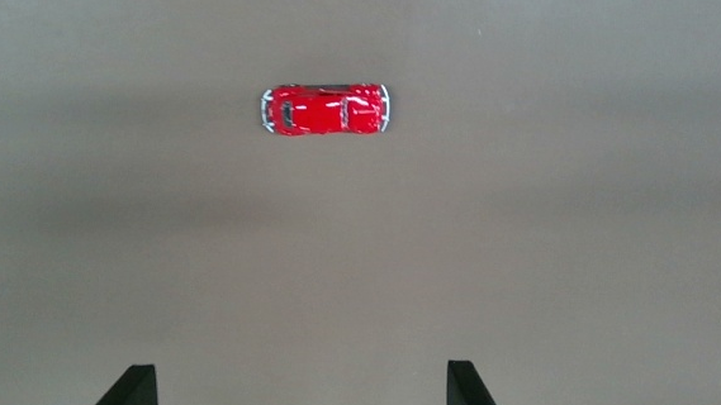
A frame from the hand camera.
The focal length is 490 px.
### How long do you think the car at [297, 110] is?
A: 11.9cm
B: 46.8cm
C: 93.0cm
D: 23.6cm
A: 11.9cm

### How wide is the car at [297, 110], for grasping purposes?
A: 8.7cm
B: 4.4cm
B: 4.4cm

### What distance is the car at [297, 110] from the camera at?
A: 24.9cm
B: 44.0cm
B: 44.0cm

